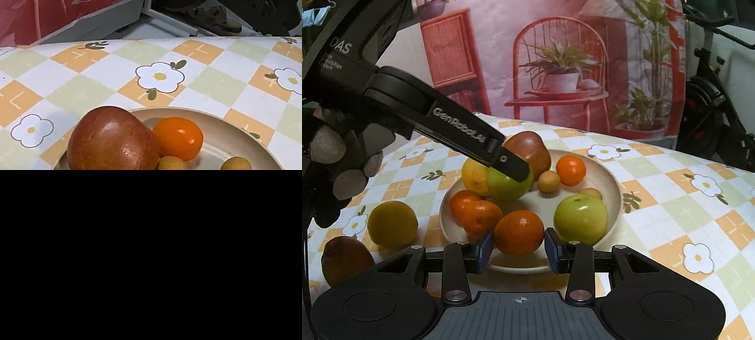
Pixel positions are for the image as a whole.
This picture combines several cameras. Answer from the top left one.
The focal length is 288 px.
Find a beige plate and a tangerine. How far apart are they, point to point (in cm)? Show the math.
Beige plate: pixel (219, 141), depth: about 25.9 cm
Tangerine: pixel (178, 138), depth: about 22.9 cm
Offset in the image plane: about 3.9 cm
Depth offset = 25.9 - 22.9 = 3.0 cm
Total distance = sqrt(offset in the image plane^2 + depth offset^2) = sqrt(3.9^2 + 3.0^2) = 4.9 cm
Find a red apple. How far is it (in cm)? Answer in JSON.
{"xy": [113, 147], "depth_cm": 18.6}
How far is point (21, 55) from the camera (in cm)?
33.3
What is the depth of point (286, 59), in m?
0.39
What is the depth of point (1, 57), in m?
0.33
